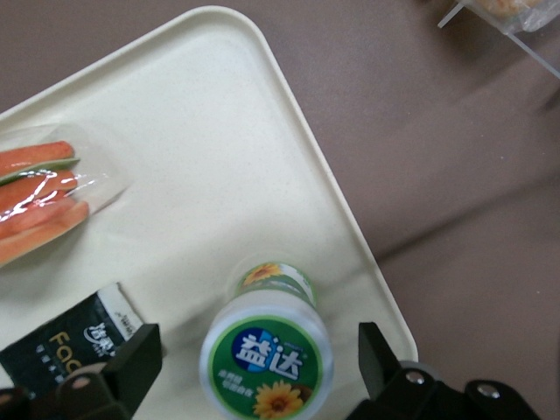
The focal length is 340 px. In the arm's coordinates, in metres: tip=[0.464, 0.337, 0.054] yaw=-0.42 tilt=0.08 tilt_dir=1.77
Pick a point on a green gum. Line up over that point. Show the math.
Green gum: pixel (265, 359)
Spot straight below the gripper: (262, 326)
Offset right in the picture ≈ 0.004 m
Offset up in the picture ≈ -0.004 m
Picture right, in the arm's axes = (cos(yaw), sin(yaw)) = (cos(-0.42), sin(-0.42)) = (0.913, -0.408)
Picture up, in the arm's axes = (-sin(yaw), cos(yaw)) = (0.408, 0.913)
Move = offset right × picture right + offset up × picture up = 0.004 × (0.913, -0.408) + (-0.004) × (0.408, 0.913) = (0.002, -0.005) m
Target = tip + move = (0.464, 0.337) + (0.002, -0.005) = (0.466, 0.332) m
Length of the move = √(0.002² + (-0.005)²) = 0.005 m
Already lined up (within 0.02 m)? 0.005 < 0.02, so yes
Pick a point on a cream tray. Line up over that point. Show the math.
Cream tray: pixel (202, 157)
Spot straight below the gripper: (262, 326)
Offset right in the picture ≈ -0.042 m
Offset up in the picture ≈ 0.083 m
Picture right, in the arm's axes = (cos(yaw), sin(yaw)) = (cos(-0.42), sin(-0.42)) = (0.913, -0.408)
Picture up, in the arm's axes = (-sin(yaw), cos(yaw)) = (0.408, 0.913)
Move = offset right × picture right + offset up × picture up = -0.042 × (0.913, -0.408) + 0.083 × (0.408, 0.913) = (-0.004, 0.093) m
Target = tip + move = (0.464, 0.337) + (-0.004, 0.093) = (0.460, 0.430) m
Length of the move = √((-0.004)² + 0.093²) = 0.093 m
Already lined up (within 0.02 m)? 0.093 ≥ 0.02, so no
